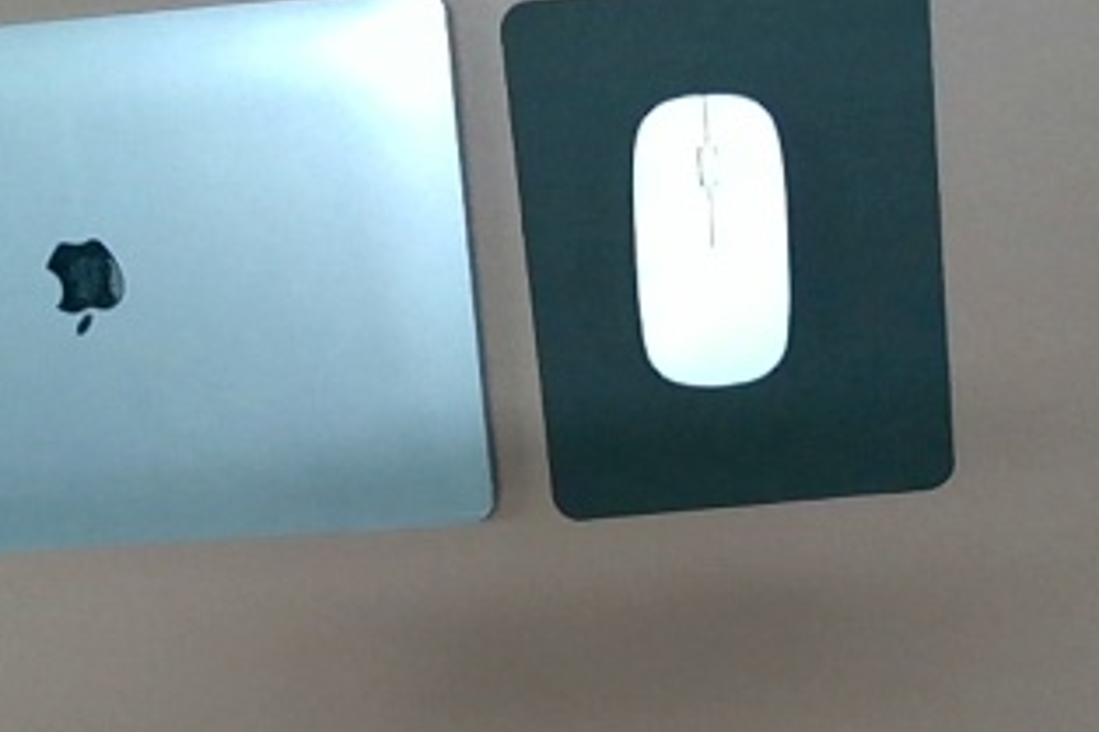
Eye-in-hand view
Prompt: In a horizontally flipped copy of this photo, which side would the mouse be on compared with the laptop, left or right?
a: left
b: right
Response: a

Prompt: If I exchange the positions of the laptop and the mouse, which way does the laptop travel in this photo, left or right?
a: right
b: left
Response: a

